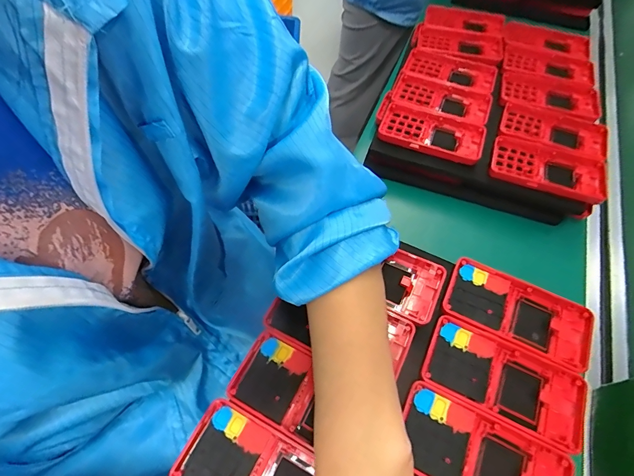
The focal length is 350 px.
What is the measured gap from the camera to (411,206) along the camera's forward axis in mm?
447

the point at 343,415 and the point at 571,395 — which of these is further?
the point at 571,395

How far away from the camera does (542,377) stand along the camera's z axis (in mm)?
292

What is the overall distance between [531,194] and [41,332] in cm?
46.3

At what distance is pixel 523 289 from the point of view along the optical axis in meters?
0.325

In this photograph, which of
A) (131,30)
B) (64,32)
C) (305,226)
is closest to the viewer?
(64,32)

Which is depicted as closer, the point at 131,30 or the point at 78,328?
the point at 131,30

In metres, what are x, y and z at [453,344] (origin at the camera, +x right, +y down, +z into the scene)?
(0.118, 0.092, 0.299)

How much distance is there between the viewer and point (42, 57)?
0.466 ft

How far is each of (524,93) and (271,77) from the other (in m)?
0.415

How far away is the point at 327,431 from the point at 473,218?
1.071ft

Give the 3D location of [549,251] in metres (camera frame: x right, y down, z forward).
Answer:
(0.289, 0.017, 0.430)

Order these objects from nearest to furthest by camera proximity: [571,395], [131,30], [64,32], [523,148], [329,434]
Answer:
[64,32], [131,30], [329,434], [571,395], [523,148]

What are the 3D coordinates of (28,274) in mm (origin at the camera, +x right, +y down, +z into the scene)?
(-144, 18, 173)

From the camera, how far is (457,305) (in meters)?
0.315

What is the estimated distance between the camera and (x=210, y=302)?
0.353m

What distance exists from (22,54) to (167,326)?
0.247m

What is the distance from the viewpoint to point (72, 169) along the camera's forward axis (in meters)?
0.167

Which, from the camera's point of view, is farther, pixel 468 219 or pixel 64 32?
pixel 468 219

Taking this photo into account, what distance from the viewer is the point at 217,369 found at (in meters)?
0.375

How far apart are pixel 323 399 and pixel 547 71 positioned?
21.57 inches

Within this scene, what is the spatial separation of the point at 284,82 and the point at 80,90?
0.381ft

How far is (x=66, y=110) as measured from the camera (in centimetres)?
15.3
